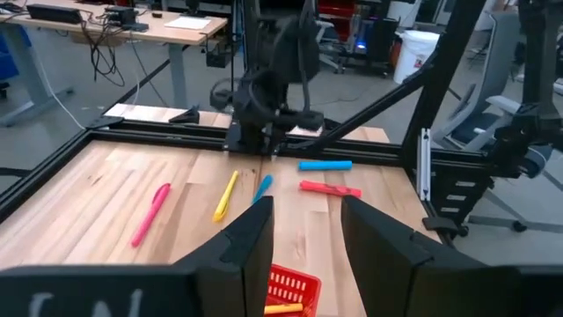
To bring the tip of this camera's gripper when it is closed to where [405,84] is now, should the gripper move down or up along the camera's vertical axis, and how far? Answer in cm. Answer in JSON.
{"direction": "up", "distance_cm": 17.0}

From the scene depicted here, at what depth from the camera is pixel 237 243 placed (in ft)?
0.224

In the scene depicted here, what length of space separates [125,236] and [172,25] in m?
1.862

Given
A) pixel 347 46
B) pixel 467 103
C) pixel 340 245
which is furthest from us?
pixel 347 46

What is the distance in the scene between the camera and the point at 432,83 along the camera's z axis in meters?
0.558

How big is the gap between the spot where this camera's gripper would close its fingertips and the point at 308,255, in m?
0.364

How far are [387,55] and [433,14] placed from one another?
0.907 m

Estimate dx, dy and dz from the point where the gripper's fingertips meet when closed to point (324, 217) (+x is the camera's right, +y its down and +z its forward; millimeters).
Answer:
(63, 84, 408)

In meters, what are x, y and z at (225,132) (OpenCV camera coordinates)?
(-0.141, -0.069, 0.690)

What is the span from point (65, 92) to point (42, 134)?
756 millimetres

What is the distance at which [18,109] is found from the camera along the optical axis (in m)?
2.285

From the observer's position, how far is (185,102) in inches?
92.52

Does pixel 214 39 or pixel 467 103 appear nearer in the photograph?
pixel 467 103

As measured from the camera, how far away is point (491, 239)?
164.6cm

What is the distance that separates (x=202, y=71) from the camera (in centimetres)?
324.7

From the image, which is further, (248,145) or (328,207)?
(248,145)

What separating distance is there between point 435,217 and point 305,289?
0.312 meters

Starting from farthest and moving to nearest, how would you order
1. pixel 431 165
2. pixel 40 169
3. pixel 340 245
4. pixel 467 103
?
pixel 467 103 → pixel 431 165 → pixel 40 169 → pixel 340 245

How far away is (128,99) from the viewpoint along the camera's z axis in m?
2.613

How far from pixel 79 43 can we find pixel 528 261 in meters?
5.000

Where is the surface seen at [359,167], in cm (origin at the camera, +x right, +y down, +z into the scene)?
(17.4, 1.6, 65.6)

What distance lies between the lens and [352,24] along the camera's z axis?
392.1 centimetres

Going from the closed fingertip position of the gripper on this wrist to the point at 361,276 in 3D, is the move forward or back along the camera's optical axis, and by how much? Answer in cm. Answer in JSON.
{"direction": "back", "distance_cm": 2.3}

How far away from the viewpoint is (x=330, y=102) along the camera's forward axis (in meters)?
3.104

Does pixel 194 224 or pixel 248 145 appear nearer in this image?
pixel 194 224

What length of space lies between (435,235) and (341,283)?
215mm

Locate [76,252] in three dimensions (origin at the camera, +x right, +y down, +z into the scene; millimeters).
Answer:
(-306, 134, 415)
